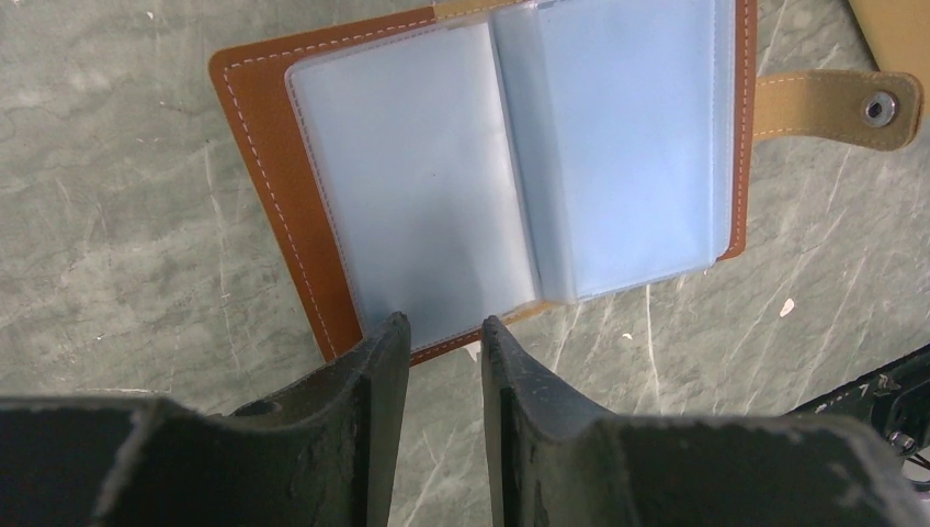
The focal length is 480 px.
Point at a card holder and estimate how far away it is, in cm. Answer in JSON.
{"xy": [431, 129], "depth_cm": 13.2}
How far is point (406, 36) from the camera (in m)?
0.12
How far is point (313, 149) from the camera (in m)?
0.12
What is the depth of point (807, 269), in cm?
23.6
